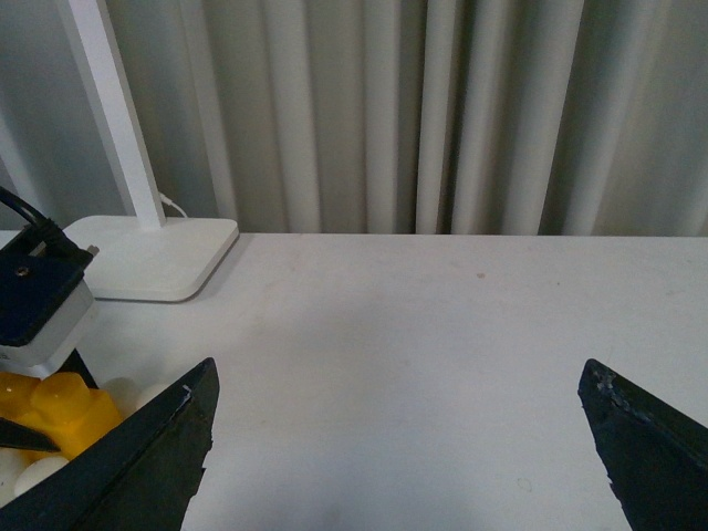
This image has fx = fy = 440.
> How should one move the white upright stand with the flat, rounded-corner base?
It should be held firmly by its post and kept upright, with care taken not to pull on the white cable behind it.
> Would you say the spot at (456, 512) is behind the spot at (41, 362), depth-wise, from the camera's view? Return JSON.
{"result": true}
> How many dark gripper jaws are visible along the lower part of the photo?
Two jaws.
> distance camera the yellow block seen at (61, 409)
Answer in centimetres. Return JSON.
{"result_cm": 22.7}
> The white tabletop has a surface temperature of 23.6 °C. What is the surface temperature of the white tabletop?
23.6 °C.
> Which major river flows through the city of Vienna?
The Danube flows through Vienna.
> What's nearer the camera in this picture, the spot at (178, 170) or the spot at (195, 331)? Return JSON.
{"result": "spot at (195, 331)"}
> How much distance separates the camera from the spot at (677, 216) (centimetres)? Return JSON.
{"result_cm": 54.2}
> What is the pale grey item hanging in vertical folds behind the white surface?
It is a curtain.
